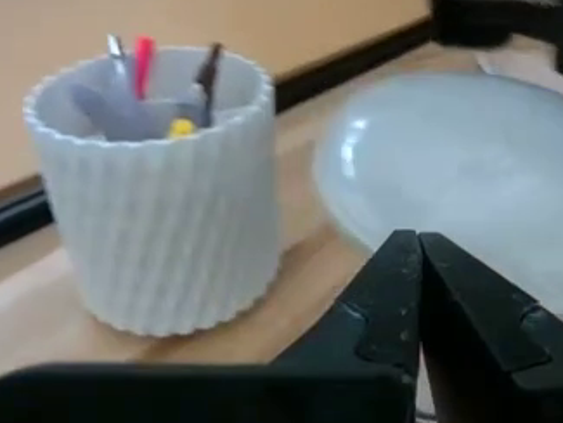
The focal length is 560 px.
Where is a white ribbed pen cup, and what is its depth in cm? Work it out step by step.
Location: (163, 203)
Edge pixels: (49, 200), (274, 190)
Size in pixels = sqrt((274 - 49)^2 + (200 - 190)^2) = 225 px
Real size: about 10.6 cm
Distance = focal length * real size / size in pixels = 560 * 10.6 / 225 = 26.4 cm
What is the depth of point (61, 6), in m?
0.817
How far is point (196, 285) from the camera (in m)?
0.279
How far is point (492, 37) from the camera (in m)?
0.234
